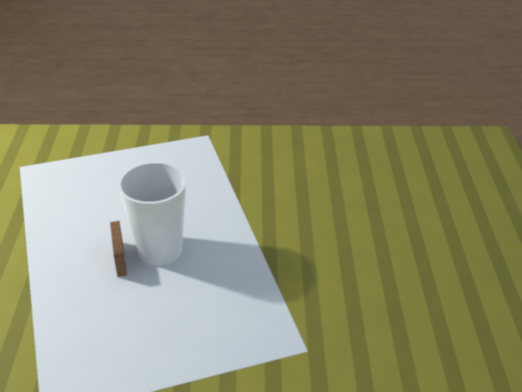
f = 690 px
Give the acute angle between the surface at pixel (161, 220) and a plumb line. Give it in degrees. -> 6 degrees
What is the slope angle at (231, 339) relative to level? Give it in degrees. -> 0 degrees
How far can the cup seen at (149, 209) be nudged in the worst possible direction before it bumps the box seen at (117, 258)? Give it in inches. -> 0.5 in
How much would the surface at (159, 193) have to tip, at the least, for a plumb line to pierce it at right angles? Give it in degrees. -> 84 degrees
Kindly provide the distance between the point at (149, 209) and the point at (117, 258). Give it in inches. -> 3.2 in
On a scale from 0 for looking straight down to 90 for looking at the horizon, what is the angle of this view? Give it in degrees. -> 51 degrees
